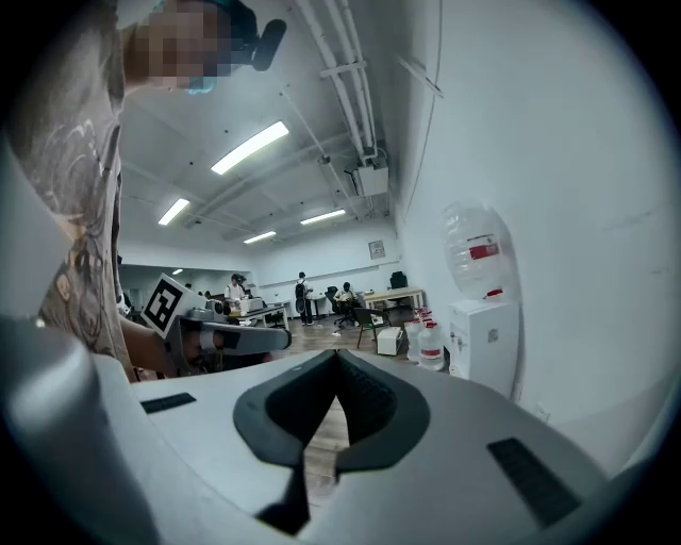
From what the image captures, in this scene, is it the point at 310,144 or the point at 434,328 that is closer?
the point at 434,328

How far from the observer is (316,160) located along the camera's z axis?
2.643 meters

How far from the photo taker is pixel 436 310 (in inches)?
77.41

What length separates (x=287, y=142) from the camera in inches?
90.10

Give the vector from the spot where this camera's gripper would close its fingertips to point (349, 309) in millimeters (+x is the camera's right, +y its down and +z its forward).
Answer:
(322, 1017, 3935)

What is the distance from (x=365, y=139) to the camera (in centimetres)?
178.0

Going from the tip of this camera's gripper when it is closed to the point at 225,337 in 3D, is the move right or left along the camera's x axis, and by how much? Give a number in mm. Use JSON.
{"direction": "left", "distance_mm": 112}

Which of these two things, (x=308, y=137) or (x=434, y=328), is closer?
(x=434, y=328)

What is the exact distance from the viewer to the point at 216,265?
459.3cm

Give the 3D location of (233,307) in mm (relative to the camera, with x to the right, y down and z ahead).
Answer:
(-2169, 820, 2945)

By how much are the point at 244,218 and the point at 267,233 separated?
0.939 meters

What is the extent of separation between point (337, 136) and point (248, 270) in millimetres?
5586

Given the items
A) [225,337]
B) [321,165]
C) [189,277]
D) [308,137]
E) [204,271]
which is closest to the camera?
[225,337]

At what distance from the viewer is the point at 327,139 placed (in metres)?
2.334

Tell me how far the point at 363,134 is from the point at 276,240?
4.930 m

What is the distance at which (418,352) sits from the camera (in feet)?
5.152

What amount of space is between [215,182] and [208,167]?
0.478m

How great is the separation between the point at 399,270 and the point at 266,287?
4846 millimetres

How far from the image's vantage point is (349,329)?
3610 millimetres

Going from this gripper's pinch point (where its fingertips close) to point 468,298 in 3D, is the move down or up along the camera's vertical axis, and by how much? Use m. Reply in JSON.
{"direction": "down", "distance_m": 0.109}

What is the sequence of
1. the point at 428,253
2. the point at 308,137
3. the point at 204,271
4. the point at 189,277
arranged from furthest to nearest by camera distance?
the point at 204,271 → the point at 189,277 → the point at 308,137 → the point at 428,253

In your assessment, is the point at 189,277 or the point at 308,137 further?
the point at 189,277

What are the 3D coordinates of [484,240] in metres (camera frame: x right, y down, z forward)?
(0.699, -0.133, 0.591)

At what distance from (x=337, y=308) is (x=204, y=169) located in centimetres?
449.1

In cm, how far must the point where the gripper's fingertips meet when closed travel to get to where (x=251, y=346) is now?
10.3

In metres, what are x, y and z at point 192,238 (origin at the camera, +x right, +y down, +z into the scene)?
(-4.444, -0.887, 3.839)

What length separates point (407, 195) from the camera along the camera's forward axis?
8.083 feet
